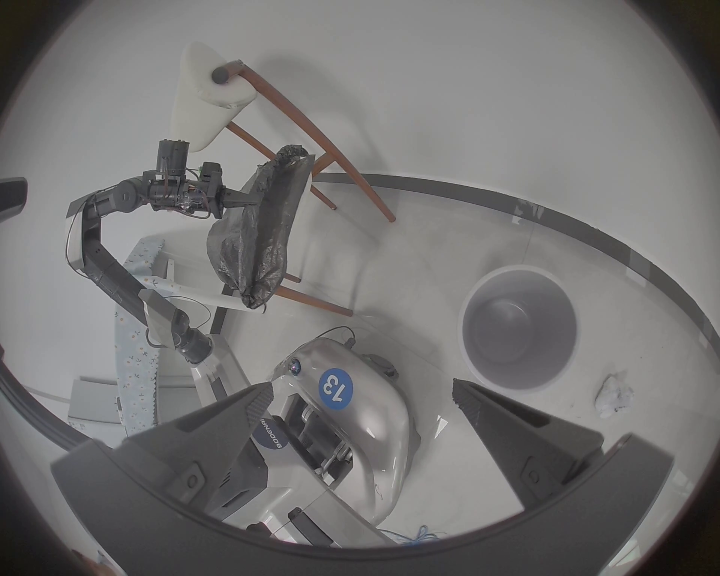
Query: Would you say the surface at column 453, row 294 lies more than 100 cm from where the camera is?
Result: No
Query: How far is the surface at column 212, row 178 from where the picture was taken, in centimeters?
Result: 24.3 cm
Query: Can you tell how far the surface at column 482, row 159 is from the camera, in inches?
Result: 15.6 in
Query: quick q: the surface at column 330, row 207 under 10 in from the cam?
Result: No
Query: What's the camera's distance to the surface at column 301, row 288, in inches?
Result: 32.8 in
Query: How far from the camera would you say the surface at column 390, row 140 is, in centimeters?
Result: 52.0 cm
